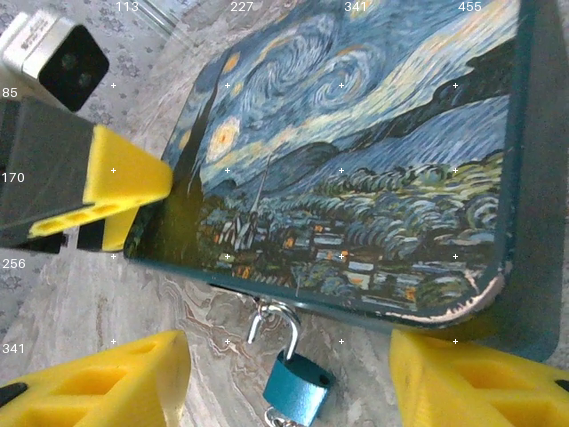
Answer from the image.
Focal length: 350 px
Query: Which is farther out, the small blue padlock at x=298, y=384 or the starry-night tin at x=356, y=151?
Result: small blue padlock
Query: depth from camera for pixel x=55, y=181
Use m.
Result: 0.130
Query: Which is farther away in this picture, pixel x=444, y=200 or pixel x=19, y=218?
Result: pixel x=19, y=218
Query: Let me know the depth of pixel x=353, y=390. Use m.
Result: 0.143
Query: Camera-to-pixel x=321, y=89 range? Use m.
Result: 0.112
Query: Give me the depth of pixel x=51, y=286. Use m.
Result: 0.506
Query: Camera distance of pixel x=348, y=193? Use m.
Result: 0.086
